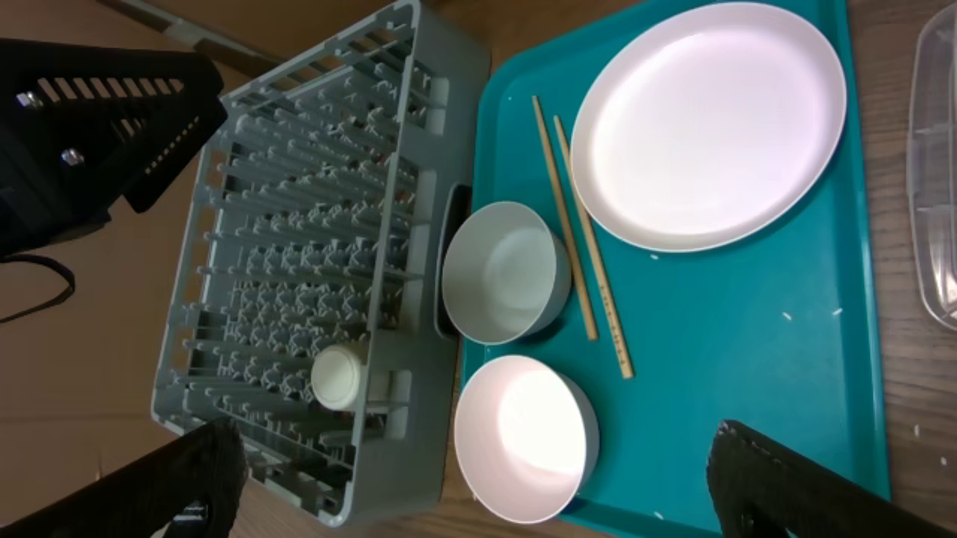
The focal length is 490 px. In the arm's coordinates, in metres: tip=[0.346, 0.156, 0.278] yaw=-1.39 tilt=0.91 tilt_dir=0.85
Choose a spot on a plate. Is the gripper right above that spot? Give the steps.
Plate: at (709, 124)
Going straight down, the gripper lands at: (748, 404)
Offset right in the picture ≈ -0.003 m
Offset up in the picture ≈ 0.199 m
Picture right, in the arm's axes = (cos(yaw), sin(yaw)) = (cos(-1.39), sin(-1.39)) = (0.180, -0.984)
Picture up, in the arm's axes = (-sin(yaw), cos(yaw)) = (0.984, 0.180)
Move = offset right · picture right + offset up · picture up = -0.003 · (0.180, -0.984) + 0.199 · (0.984, 0.180) = (0.195, 0.039) m
Goal = tip + move = (0.346, 0.156) + (0.195, 0.039) = (0.541, 0.195) m
Distance to move = √(0.195² + 0.039²) = 0.199 m
Lined up (within 0.02 m)? 0.199 ≥ 0.02, so no
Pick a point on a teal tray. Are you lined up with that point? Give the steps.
Teal tray: at (733, 363)
Going straight down, the gripper lands at: (748, 404)
Offset right in the picture ≈ -0.006 m
Offset up in the picture ≈ 0.025 m
Picture right, in the arm's axes = (cos(yaw), sin(yaw)) = (cos(-1.39), sin(-1.39)) = (0.180, -0.984)
Picture up, in the arm's axes = (-sin(yaw), cos(yaw)) = (0.984, 0.180)
Move = offset right · picture right + offset up · picture up = -0.006 · (0.180, -0.984) + 0.025 · (0.984, 0.180) = (0.024, 0.010) m
Goal = tip + move = (0.346, 0.156) + (0.024, 0.010) = (0.370, 0.166) m
Distance to move = √(0.024² + 0.010²) = 0.026 m
Lined up (within 0.02 m)? 0.026 ≥ 0.02, so no
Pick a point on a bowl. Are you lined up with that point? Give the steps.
Bowl: at (527, 425)
Going straight down, the gripper lands at: (748, 404)
Offset right in the picture ≈ -0.168 m
Offset up in the picture ≈ -0.022 m
Picture right, in the arm's axes = (cos(yaw), sin(yaw)) = (cos(-1.39), sin(-1.39)) = (0.180, -0.984)
Picture up, in the arm's axes = (-sin(yaw), cos(yaw)) = (0.984, 0.180)
Move = offset right · picture right + offset up · picture up = -0.168 · (0.180, -0.984) + (-0.022) · (0.984, 0.180) = (-0.052, 0.161) m
Goal = tip + move = (0.346, 0.156) + (-0.052, 0.161) = (0.294, 0.317) m
Distance to move = √((-0.052)² + 0.161²) = 0.169 m
Lined up (within 0.02 m)? 0.169 ≥ 0.02, so no
